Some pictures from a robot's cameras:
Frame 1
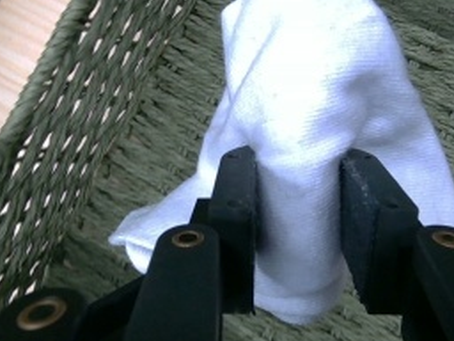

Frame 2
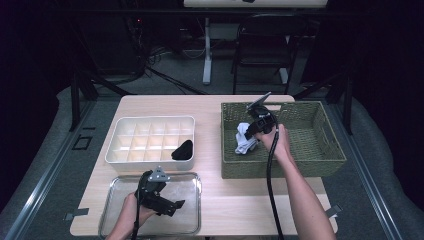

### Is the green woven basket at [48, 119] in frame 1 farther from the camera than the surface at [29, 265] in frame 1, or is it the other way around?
the surface at [29, 265] in frame 1

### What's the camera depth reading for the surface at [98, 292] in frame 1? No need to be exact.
202 mm

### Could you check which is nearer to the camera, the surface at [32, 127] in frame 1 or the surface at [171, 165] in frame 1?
the surface at [32, 127] in frame 1

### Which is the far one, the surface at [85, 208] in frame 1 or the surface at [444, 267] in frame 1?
the surface at [85, 208] in frame 1

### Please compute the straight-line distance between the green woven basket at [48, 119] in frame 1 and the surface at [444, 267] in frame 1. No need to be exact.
139 mm

